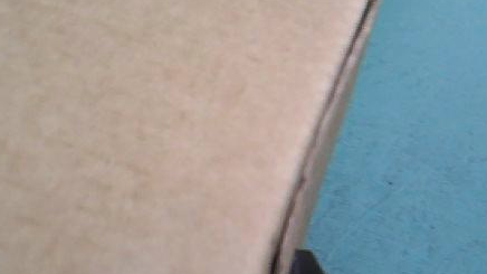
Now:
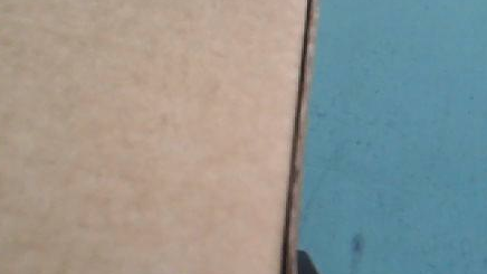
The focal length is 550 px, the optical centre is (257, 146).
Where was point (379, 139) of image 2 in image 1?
out of view
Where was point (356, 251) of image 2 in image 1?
out of view
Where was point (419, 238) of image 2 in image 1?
out of view
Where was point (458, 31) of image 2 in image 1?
out of view
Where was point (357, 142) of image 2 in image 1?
out of view
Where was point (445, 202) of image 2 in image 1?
out of view
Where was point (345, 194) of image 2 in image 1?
out of view
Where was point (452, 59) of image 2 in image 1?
out of view
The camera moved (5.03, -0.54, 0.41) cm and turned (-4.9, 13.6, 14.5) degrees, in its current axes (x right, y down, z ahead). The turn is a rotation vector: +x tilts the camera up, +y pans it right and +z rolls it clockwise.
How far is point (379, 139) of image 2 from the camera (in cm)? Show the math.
Same point in image 1: out of view, so can't triangulate
Estimated depth ≈ 31.4 cm
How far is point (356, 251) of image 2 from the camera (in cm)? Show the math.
Same point in image 1: out of view, so can't triangulate
Estimated depth ≈ 28.4 cm
